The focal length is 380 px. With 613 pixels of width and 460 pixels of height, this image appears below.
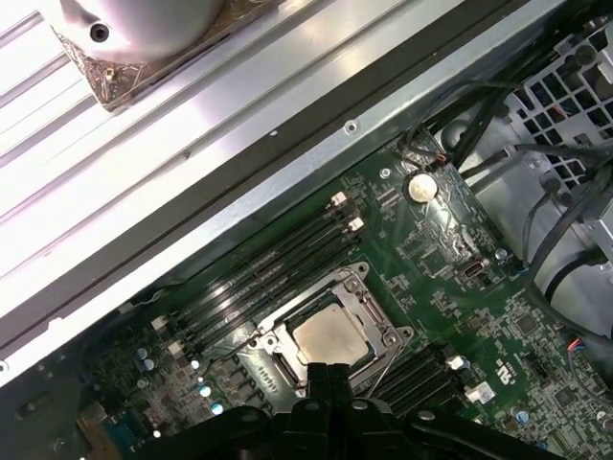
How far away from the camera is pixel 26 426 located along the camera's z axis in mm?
183

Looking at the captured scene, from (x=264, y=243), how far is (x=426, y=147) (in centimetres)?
13.5

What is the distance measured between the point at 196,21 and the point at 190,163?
0.104 m

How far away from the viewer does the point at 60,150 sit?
0.298 metres

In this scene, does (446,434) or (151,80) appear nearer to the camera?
(446,434)

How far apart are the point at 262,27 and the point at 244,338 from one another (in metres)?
0.241

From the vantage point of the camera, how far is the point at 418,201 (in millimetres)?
266

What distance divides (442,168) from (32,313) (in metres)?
0.250

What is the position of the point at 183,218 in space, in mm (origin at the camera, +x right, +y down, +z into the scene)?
(-39, -5, 122)

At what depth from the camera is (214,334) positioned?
0.268 meters

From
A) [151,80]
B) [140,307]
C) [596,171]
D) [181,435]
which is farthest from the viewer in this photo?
[151,80]

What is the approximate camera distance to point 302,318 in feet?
0.873

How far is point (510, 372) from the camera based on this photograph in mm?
269

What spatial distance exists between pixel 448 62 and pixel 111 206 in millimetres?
267

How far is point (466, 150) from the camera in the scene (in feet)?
0.921

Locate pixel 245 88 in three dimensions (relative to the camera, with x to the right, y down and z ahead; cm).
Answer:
(-4.6, -11.5, 30.0)

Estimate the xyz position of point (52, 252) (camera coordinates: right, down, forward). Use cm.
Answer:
(-19.9, 1.4, 29.7)

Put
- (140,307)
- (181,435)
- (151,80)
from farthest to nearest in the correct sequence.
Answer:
(151,80), (140,307), (181,435)

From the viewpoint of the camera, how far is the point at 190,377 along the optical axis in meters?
0.270

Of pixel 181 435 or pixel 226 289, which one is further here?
pixel 226 289

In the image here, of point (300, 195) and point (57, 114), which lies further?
point (57, 114)

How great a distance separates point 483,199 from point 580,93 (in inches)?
3.55

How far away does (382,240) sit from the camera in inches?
10.67
